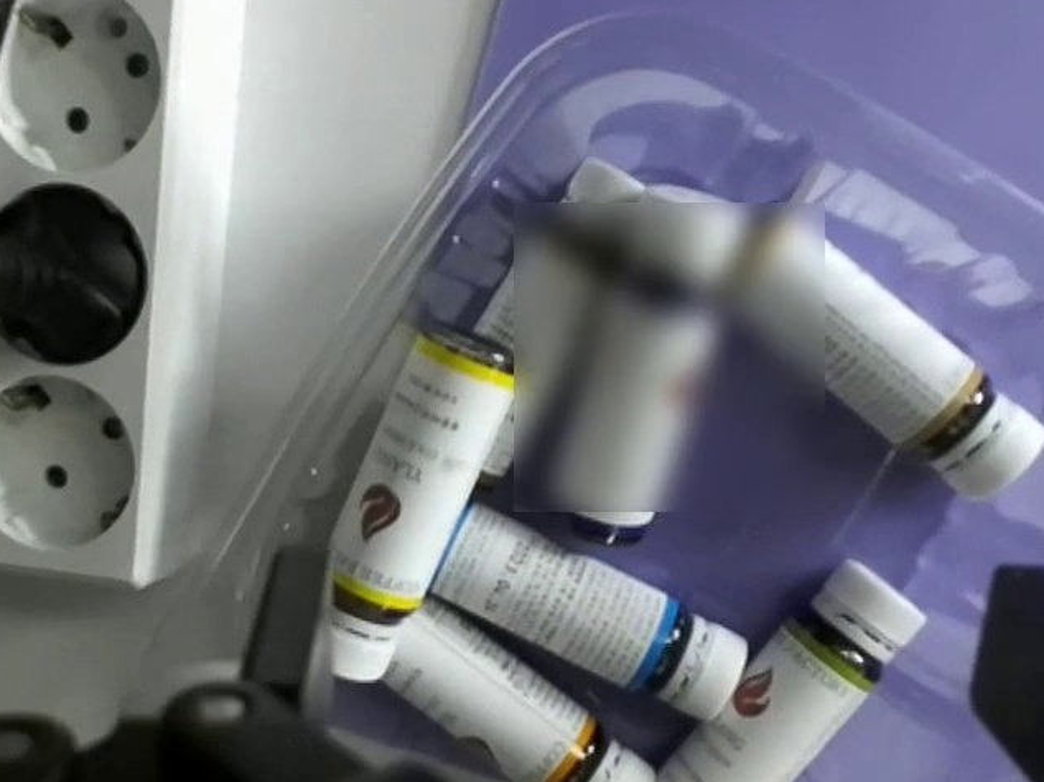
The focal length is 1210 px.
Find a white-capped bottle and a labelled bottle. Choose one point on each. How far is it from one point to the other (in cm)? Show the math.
White-capped bottle: at (909, 381), depth ≈ 25.8 cm
Labelled bottle: at (550, 595), depth ≈ 27.6 cm
Gap in the image plane ≈ 8.9 cm
Depth gap = 27.6 - 25.8 = 1.8 cm
Straight-line distance = sqrt(gap in the image plane^2 + depth gap^2) = sqrt(8.9^2 + 1.8^2) = 9.1 cm
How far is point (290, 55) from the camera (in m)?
0.292
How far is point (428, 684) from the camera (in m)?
0.285
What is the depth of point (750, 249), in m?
0.262
